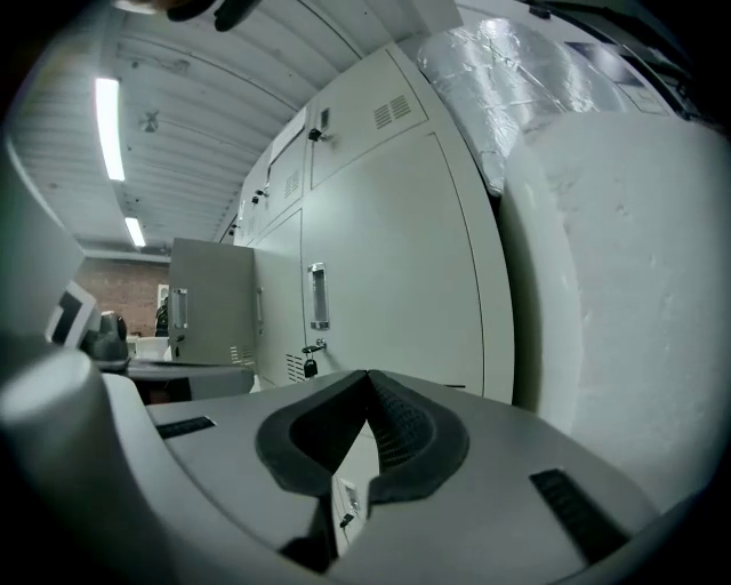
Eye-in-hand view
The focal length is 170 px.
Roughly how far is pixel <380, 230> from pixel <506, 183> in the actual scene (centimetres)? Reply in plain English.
The straight-line distance between pixel <380, 230> and pixel <506, 183> is 17.2 cm.
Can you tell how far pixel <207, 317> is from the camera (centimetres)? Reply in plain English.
The camera sees pixel <207, 317> at a depth of 39.0 cm.
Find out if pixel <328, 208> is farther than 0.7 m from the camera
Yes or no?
No
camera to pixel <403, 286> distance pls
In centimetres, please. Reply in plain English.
The distance from the camera to pixel <403, 286> is 20.8 cm.
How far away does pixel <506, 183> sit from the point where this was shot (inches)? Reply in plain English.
Relative to the camera, pixel <506, 183> sits at a depth of 6.1 in.
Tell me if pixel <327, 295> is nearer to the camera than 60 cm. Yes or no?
Yes
